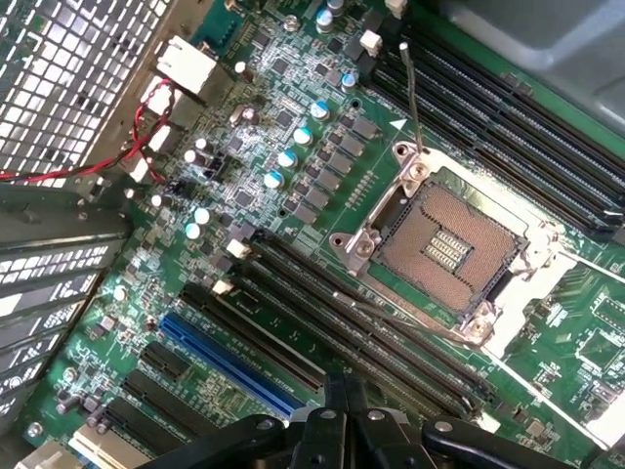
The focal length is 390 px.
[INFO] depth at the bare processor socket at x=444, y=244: 19.7 cm
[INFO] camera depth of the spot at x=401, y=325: 19.9 cm
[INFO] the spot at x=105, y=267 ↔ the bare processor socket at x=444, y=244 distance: 18.3 cm
